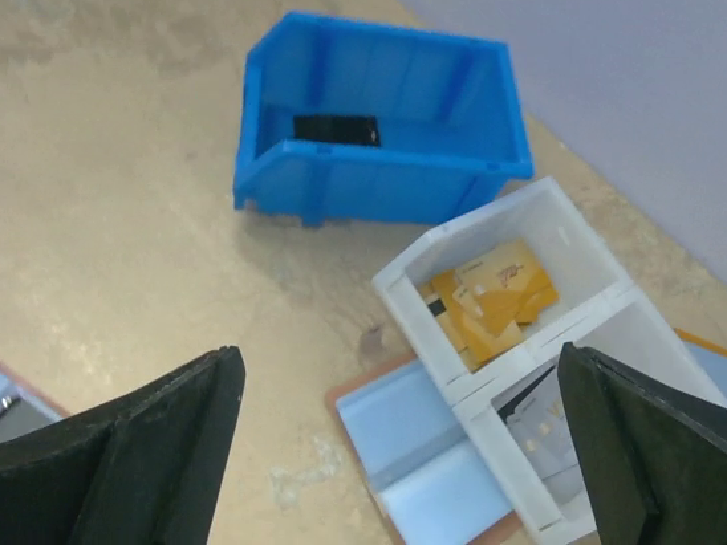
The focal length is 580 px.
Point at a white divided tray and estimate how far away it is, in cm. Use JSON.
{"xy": [537, 216], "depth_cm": 52.8}
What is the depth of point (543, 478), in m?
0.46
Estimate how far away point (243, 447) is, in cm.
42.1
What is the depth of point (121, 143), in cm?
51.8
